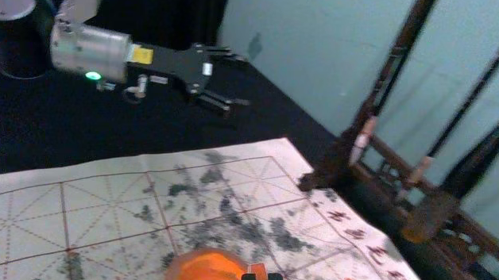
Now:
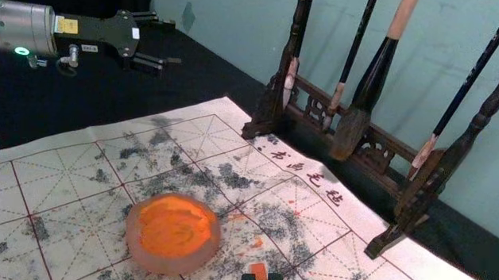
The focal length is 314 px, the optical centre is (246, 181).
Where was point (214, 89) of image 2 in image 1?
[273, 127]
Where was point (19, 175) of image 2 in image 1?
[66, 201]
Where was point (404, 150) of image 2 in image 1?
out of view
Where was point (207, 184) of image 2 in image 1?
[256, 240]
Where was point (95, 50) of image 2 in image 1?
[164, 82]
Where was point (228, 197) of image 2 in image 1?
[277, 261]
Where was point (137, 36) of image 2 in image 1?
[208, 73]
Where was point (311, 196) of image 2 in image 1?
[370, 275]
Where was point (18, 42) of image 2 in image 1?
[91, 67]
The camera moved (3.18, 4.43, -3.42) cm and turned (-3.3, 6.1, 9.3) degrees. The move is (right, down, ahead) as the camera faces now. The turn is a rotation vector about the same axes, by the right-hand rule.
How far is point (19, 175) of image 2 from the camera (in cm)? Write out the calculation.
Same point in image 1: (66, 201)
Lens distortion: small
Corrected for the turn = (66, 201) rotated by (3.3, -6.1, -9.3) degrees = (24, 217)
Disparity in y = 217 - 175 = 42 px
Pixels from centre = 217 - 181 = 36 px
Depth = (focal length * move down - pixels from centre * move ahead) / disparity = (314 * 4.43 - 36 * (-3.42)) / 42 = (1391.02 - (-123.12)) / 42 = 1514.14 / 42 = 36.1 cm
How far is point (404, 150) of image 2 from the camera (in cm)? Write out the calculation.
Same point in image 1: out of view, so can't triangulate
Estimated depth: about 32.4 cm
